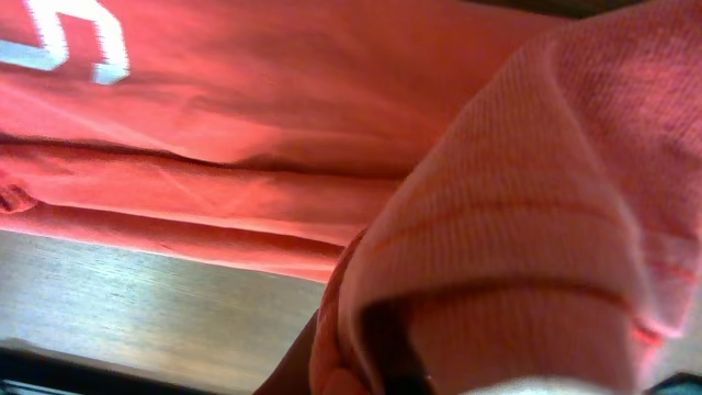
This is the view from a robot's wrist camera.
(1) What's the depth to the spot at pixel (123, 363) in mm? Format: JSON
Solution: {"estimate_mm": 298}
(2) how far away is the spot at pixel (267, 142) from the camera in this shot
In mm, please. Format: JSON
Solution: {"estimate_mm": 158}
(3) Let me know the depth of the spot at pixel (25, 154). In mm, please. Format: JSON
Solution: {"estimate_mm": 173}
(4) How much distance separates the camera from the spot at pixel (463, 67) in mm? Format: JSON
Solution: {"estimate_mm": 134}
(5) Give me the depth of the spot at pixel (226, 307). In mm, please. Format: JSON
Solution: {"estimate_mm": 235}
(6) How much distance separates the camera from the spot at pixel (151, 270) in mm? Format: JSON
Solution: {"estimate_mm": 220}
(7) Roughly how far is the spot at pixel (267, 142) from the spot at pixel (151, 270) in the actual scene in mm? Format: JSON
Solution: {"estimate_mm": 127}
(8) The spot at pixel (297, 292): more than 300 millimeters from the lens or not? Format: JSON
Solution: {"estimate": false}
